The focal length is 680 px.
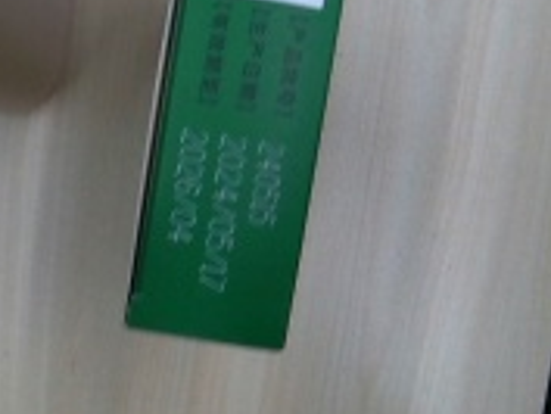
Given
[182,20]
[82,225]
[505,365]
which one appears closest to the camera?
[182,20]

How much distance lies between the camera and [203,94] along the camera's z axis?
0.112 meters

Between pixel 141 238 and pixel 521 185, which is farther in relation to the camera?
pixel 521 185

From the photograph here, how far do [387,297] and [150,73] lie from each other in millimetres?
123

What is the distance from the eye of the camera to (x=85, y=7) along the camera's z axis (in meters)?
0.242

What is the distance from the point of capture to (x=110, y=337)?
25.5cm

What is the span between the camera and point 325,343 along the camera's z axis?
0.264 m

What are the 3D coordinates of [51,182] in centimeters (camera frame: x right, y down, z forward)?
(-8.5, -0.9, 24.7)

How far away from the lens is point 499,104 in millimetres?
262

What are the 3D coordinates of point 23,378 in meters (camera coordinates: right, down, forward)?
(-0.098, 0.066, 0.253)

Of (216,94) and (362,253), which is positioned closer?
(216,94)

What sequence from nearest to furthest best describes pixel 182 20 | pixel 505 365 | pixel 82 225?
pixel 182 20 → pixel 82 225 → pixel 505 365

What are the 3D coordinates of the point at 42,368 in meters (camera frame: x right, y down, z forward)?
(-0.090, 0.063, 0.254)

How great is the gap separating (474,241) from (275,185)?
0.169 metres

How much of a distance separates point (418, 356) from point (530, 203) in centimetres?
7.1

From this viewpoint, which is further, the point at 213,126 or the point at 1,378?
the point at 1,378

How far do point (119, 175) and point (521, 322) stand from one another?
0.161m

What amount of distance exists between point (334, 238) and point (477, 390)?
80 mm

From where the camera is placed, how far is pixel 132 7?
0.800 ft

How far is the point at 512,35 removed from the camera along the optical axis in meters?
0.260

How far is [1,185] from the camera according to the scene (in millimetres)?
245

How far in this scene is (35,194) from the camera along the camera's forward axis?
24.7 cm

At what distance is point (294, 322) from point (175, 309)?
15.1cm
